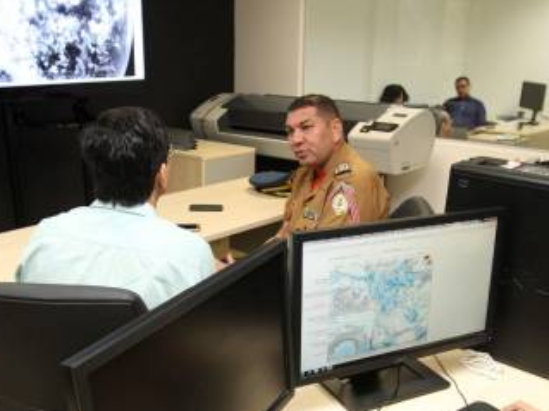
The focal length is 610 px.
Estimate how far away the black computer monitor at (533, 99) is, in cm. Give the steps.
Opposite edges: (535, 81), (528, 123)
True size: about 37.5 cm
Size in the image = sqrt((535 - 528)^2 + (123 - 81)^2) = 43 px
Distance = focal length * true size / size in the image = 610 * 37.5 / 43 = 532.0 cm
